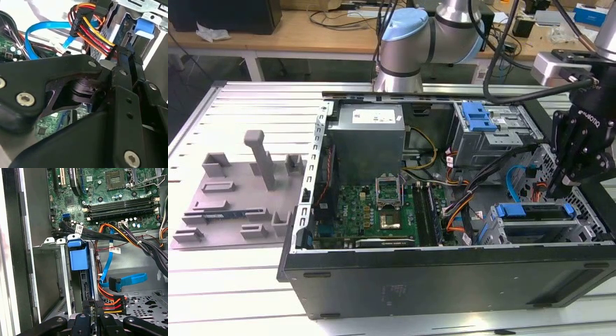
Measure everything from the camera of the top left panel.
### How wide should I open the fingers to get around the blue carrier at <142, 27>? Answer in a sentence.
A gripper closing on the blue carrier at <142, 27> needs an opening of about 1.7 cm.

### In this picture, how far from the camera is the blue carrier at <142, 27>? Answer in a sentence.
The blue carrier at <142, 27> lies at roughly 16.8 cm from the camera.

